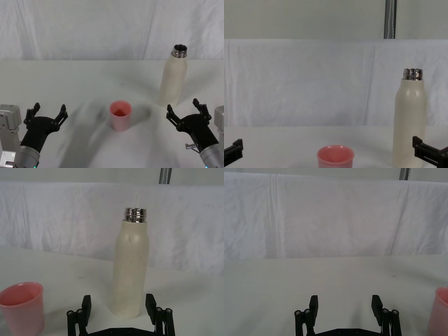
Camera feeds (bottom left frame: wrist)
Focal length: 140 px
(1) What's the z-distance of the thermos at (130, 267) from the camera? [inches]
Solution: Looks like 9.8in.
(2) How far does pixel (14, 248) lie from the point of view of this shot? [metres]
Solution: Approximately 0.669m.
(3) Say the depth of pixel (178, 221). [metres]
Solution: About 0.532m from the camera.
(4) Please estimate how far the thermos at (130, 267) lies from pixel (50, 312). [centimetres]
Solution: About 21.1cm.
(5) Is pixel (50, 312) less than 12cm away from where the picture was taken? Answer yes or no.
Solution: no
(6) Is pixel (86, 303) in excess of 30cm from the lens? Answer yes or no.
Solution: no
